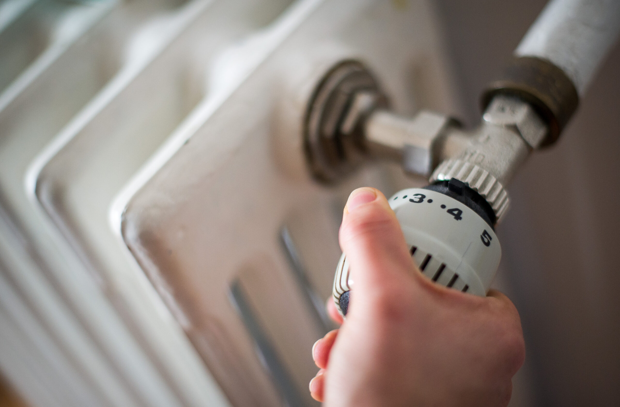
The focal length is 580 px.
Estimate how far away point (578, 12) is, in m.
0.291
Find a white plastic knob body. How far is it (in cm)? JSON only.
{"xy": [439, 242], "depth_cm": 20.5}
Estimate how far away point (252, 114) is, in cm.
30.2
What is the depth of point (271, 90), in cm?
31.2
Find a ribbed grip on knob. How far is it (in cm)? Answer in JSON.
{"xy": [475, 182], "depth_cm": 22.9}
